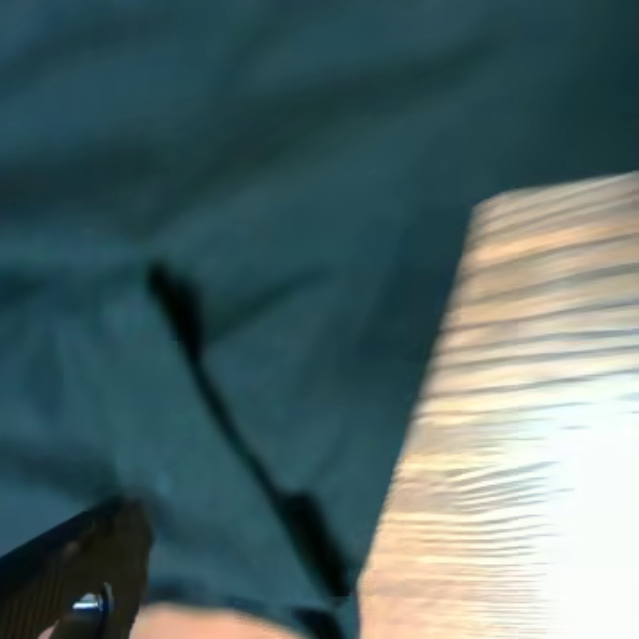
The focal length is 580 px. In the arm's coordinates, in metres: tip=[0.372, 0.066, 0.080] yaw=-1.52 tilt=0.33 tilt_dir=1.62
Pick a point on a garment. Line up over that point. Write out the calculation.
Garment: at (162, 183)
Going straight down, the gripper lands at: (497, 321)
Offset right in the picture ≈ -0.114 m
Offset up in the picture ≈ 0.032 m
Picture right, in the arm's axes = (cos(yaw), sin(yaw)) = (cos(-1.52), sin(-1.52)) = (0.051, -0.999)
Picture up, in the arm's axes = (-sin(yaw), cos(yaw)) = (0.999, 0.051)
Move = offset right × picture right + offset up × picture up = -0.114 × (0.051, -0.999) + 0.032 × (0.999, 0.051) = (0.026, 0.116) m
Target = tip + move = (0.372, 0.066) + (0.026, 0.116) = (0.398, 0.182) m
Distance to move = √(0.026² + 0.116²) = 0.119 m
Lined up to begin with (within 0.02 m)? 0.119 ≥ 0.02, so no
